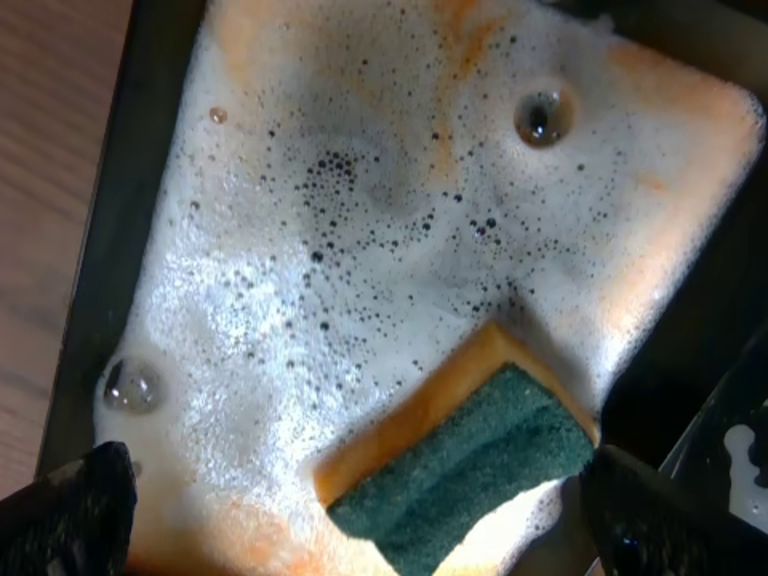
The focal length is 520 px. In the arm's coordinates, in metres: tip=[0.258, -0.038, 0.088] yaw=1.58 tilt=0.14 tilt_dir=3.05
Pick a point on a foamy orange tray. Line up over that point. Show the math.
Foamy orange tray: pixel (322, 240)
Going straight down, the gripper lands at: (353, 302)
Offset right in the image ≈ -0.011 m
Offset up in the image ≈ 0.022 m
Image right, in the arm's axes = (cos(yaw), sin(yaw)) = (cos(1.58), sin(1.58)) = (-0.009, 1.000)
Image up, in the arm's axes = (-sin(yaw), cos(yaw)) = (-1.000, -0.009)
Move = offset right · image right + offset up · image up = -0.011 · (-0.009, 1.000) + 0.022 · (-1.000, -0.009) = (-0.022, -0.011) m
Target = tip + move = (0.258, -0.038) + (-0.022, -0.011) = (0.236, -0.049) m
Length of the move = √((-0.022)² + (-0.011)²) = 0.025 m
Lined up before the move (within 0.02 m)? 0.025 ≥ 0.02, so no
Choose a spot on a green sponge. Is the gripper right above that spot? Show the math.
Green sponge: pixel (472, 456)
Going straight down, the gripper lands at: (353, 302)
Offset right in the image ≈ 0.040 m
Offset up in the image ≈ -0.046 m
Image right, in the arm's axes = (cos(yaw), sin(yaw)) = (cos(1.58), sin(1.58)) = (-0.009, 1.000)
Image up, in the arm's axes = (-sin(yaw), cos(yaw)) = (-1.000, -0.009)
Move = offset right · image right + offset up · image up = 0.040 · (-0.009, 1.000) + (-0.046) · (-1.000, -0.009) = (0.046, 0.040) m
Target = tip + move = (0.258, -0.038) + (0.046, 0.040) = (0.304, 0.002) m
Length of the move = √(0.046² + 0.040²) = 0.061 m
Lined up (within 0.02 m)? 0.061 ≥ 0.02, so no
